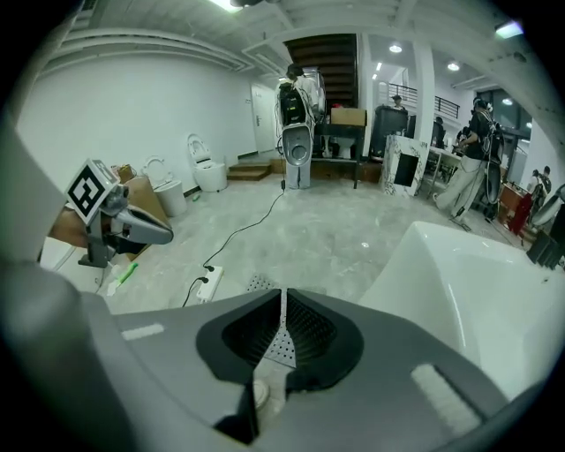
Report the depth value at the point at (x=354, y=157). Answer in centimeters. 210.3 centimeters
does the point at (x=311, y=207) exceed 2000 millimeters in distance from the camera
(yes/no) no
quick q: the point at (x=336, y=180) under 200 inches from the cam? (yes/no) yes
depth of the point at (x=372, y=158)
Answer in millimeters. 1975 millimeters
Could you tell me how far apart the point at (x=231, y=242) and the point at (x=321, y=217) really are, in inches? 31.7 inches
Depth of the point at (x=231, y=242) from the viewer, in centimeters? 98.7 centimeters
